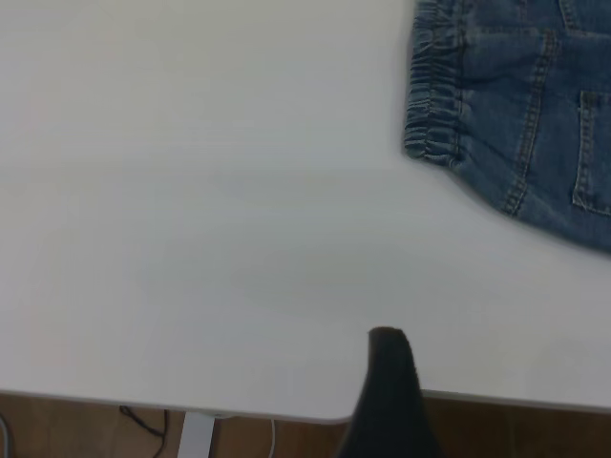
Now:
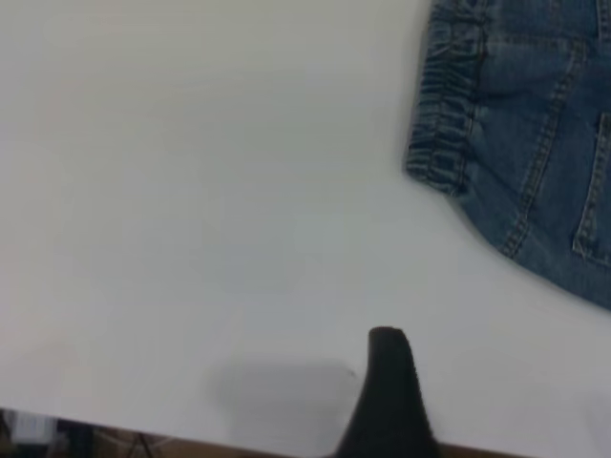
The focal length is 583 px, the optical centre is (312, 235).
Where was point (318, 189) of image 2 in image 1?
[325, 176]
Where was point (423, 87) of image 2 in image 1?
[413, 79]
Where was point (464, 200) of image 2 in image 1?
[462, 167]
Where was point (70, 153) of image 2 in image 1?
[95, 162]
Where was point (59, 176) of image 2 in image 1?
[85, 182]
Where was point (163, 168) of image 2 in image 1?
[181, 169]
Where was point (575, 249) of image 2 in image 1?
[575, 202]
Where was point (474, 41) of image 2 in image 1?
[454, 36]
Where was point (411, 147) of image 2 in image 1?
[408, 127]
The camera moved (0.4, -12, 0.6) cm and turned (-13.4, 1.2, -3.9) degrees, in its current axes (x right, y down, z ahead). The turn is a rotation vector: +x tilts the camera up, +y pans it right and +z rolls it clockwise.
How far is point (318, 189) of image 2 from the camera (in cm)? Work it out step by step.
In image 1: (325, 176)
Lens distortion: small
Without the rotation = (325, 176) rotated by (13.4, -1.2, 3.9) degrees = (322, 33)
Shift in y = 33 - 189 = -156 px
Pixels from centre = 33 - 235 = -202 px
Depth = (focal length × move down - pixels from centre × move ahead) / shift = (583 × (-12) - (-202) × 0.6) / (-156) = (-6996 - (-121.2)) / (-156) = -6874.8 / (-156) = 44.1 cm
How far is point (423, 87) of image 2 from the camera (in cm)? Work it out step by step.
In image 1: (413, 79)
Lens distortion: small
Without the rotation = (413, 79) rotated by (13.4, -1.2, 3.9) degrees = (426, -71)
Shift in y = -71 - 87 = -158 px
Pixels from centre = -71 - 235 = -306 px
Depth = (focal length × move down - pixels from centre × move ahead) / shift = (583 × (-12) - (-306) × 0.6) / (-158) = (-6996 - (-183.6)) / (-158) = -6812.4 / (-158) = 43.1 cm
